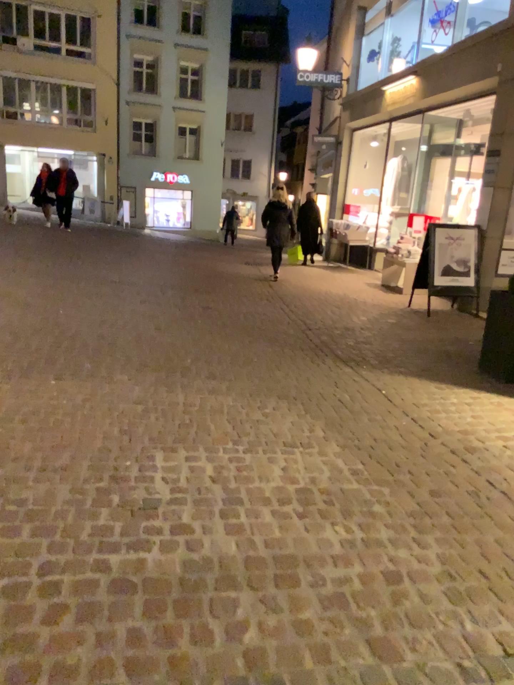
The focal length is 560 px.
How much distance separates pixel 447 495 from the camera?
272cm

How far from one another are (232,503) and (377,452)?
1030mm

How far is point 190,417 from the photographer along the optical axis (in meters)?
3.33

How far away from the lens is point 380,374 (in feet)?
14.8

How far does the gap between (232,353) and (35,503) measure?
256cm

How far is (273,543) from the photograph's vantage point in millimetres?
2184

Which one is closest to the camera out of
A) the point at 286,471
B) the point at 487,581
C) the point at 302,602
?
the point at 302,602

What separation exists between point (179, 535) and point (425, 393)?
2.51 m

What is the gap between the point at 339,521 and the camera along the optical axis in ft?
7.82

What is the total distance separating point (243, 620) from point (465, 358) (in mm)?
3754

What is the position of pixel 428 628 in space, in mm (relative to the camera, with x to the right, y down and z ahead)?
(560, 955, 1833)

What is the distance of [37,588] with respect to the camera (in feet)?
5.96

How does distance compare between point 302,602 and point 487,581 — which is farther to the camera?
point 487,581

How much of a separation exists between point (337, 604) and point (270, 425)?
1.51 meters

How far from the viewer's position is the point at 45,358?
3.97m

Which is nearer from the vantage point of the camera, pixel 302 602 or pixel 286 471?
pixel 302 602

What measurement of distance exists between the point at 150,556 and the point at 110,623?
336 mm

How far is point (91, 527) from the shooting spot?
216 cm

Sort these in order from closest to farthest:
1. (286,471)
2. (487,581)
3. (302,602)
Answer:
(302,602) → (487,581) → (286,471)

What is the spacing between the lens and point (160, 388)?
372 centimetres

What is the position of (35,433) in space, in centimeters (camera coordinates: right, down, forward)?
(-113, 50, 287)

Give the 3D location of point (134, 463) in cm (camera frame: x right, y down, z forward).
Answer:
(-58, 61, 270)
